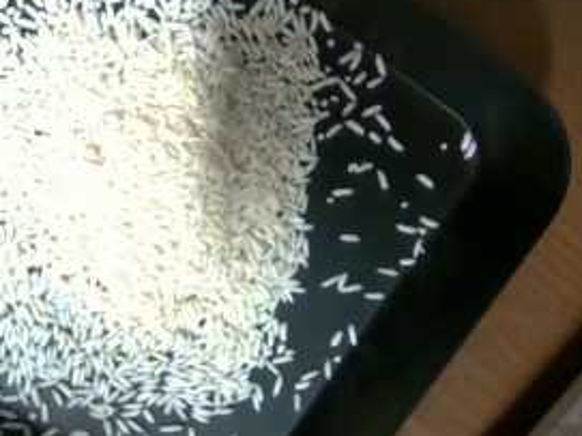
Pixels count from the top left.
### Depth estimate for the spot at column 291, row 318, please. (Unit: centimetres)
22.2 centimeters

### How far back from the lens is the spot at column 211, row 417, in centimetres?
22.5 centimeters

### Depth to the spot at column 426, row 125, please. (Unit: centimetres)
21.8 centimeters

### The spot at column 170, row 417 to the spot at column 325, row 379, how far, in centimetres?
5.1 centimeters

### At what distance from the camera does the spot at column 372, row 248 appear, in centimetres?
22.2 centimeters

